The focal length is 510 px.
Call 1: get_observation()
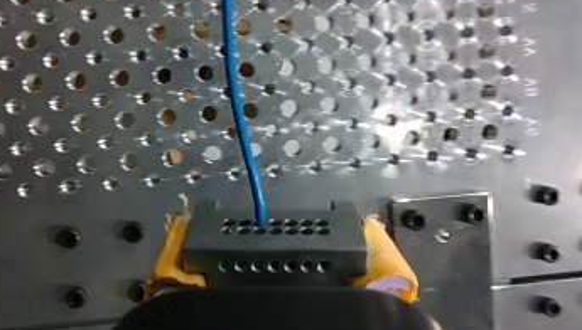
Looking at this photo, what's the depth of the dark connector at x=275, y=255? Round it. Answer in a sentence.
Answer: Looking through the camera, the dark connector at x=275, y=255 is about 0.11 m away.
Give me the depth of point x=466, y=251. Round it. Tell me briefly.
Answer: The camera sees point x=466, y=251 at a depth of 0.26 m.
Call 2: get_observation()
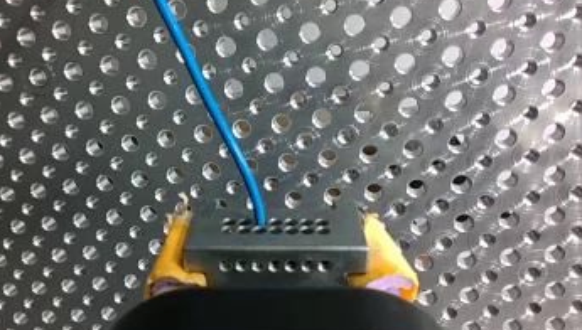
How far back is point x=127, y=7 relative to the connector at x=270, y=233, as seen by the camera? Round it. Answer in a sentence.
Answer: Along the depth axis, point x=127, y=7 lies beyond the connector at x=270, y=233 by 0.12 m.
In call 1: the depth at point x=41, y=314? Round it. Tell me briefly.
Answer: Point x=41, y=314 appears at a camera distance of 0.25 m.
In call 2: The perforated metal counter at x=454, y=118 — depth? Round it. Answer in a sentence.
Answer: Looking through the camera, the perforated metal counter at x=454, y=118 is about 0.24 m away.
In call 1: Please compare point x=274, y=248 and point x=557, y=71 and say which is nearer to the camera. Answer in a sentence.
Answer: From the camera's viewpoint, the closer of point x=274, y=248 and point x=557, y=71 is point x=274, y=248.
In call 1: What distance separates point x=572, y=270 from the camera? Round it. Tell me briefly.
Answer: Point x=572, y=270 lies at roughly 0.28 m from the camera.
